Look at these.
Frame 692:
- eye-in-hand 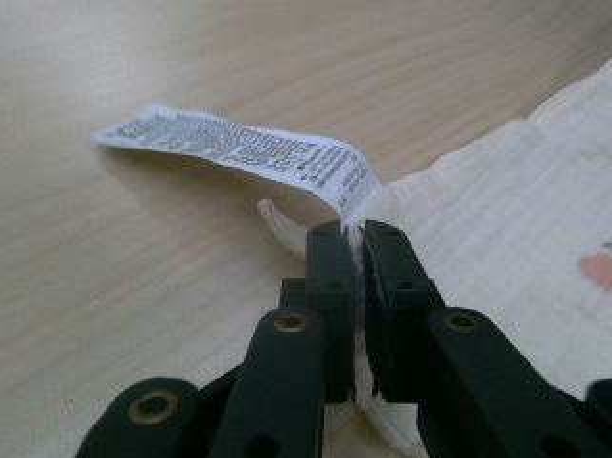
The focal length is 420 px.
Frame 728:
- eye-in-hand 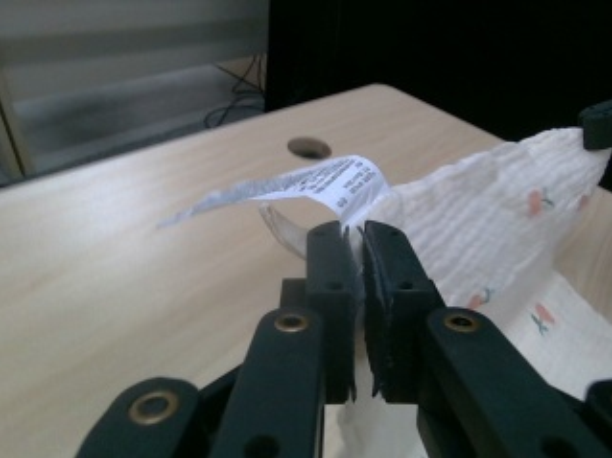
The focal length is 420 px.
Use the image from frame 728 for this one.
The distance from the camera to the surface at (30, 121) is 151.3 cm.
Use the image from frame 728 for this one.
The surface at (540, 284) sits 34.2 cm from the camera.
